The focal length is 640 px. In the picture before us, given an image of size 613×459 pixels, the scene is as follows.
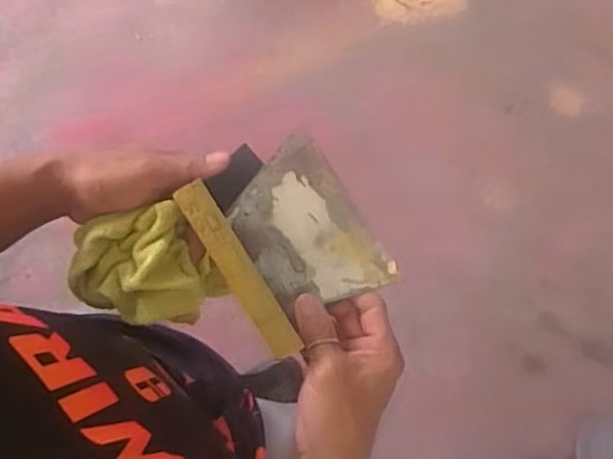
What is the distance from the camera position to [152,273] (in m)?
0.468

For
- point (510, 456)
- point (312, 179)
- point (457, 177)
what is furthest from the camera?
point (457, 177)

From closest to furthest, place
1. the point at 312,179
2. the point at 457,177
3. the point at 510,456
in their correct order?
1. the point at 312,179
2. the point at 510,456
3. the point at 457,177

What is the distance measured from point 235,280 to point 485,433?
1.077m

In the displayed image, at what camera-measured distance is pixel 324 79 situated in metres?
1.556

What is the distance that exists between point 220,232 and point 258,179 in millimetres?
59

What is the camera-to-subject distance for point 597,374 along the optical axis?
54.16 inches

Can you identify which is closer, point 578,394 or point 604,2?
point 578,394

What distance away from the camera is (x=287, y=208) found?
0.485 metres

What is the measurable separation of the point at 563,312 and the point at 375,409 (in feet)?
3.625

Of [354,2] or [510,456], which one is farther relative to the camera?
[354,2]

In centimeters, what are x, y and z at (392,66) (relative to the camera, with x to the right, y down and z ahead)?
(21.2, -39.8, 155.9)

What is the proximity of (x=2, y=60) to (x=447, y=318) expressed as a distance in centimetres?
124.6

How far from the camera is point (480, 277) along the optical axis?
4.824ft

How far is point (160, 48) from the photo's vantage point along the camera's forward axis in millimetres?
1582

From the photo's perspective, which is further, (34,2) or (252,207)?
(34,2)

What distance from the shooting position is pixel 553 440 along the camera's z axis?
4.337ft

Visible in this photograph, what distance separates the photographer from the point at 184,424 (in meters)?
0.437

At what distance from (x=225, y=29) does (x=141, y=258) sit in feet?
4.015

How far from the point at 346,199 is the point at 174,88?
3.914ft

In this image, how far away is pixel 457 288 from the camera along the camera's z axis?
1.466m

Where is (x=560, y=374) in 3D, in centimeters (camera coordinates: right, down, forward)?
(55.0, 31.5, 137.6)

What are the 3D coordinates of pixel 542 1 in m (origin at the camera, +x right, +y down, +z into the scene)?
(0.600, -0.579, 1.616)
